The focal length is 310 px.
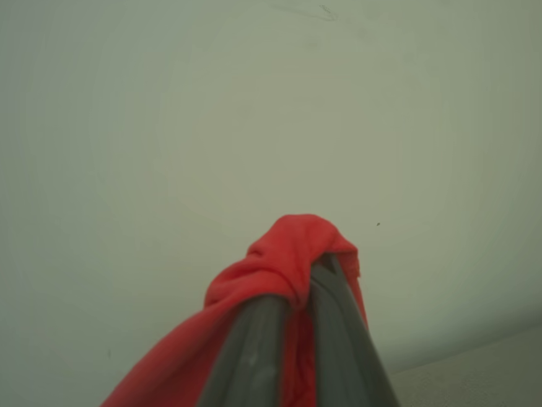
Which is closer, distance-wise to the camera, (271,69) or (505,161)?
(271,69)

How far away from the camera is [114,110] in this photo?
0.356 metres

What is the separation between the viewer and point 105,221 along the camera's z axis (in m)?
0.384

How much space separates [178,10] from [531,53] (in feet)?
1.581

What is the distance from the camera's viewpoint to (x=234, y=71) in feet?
1.186

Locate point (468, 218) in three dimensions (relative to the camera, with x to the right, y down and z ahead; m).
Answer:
(0.335, 0.025, 0.463)

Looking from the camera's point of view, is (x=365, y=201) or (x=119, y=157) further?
(x=365, y=201)

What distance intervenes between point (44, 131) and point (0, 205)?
0.321 feet

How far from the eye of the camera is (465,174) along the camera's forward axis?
0.440m

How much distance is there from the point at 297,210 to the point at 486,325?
0.485 m

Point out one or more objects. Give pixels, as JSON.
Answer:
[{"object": "red garment", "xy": [280, 263]}]

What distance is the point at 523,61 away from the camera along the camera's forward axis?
1.296 ft

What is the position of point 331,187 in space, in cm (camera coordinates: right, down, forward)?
(8.7, -2.2, 41.6)

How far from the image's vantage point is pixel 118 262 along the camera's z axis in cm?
39.8

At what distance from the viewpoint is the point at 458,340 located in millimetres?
536

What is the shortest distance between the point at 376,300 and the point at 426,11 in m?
0.427

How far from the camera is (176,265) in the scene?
16.18 inches

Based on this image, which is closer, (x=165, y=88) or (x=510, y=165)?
(x=165, y=88)
